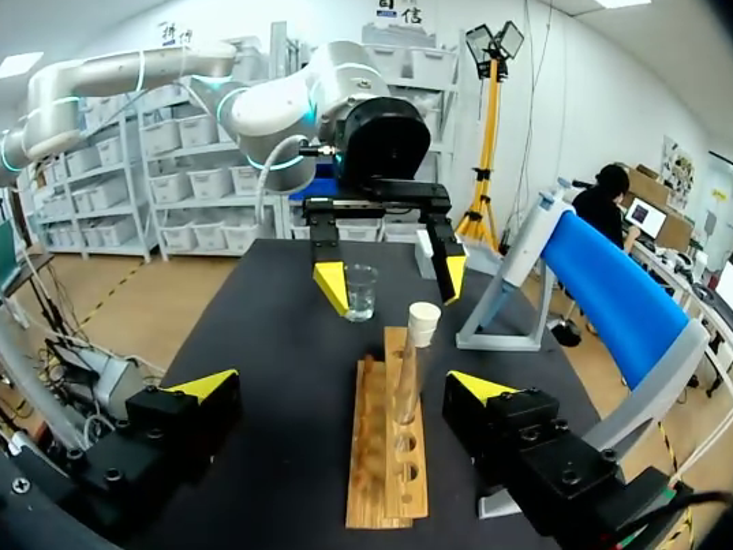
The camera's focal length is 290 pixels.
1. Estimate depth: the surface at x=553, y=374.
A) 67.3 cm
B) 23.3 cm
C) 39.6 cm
C
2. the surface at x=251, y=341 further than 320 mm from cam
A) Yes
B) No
A
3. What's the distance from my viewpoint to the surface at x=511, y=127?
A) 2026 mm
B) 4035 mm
A
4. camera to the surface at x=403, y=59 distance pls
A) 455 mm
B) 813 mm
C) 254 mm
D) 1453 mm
D
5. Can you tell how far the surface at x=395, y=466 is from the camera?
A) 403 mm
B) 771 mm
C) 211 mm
C
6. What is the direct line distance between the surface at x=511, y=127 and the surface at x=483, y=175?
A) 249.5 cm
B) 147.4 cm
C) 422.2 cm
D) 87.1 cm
D
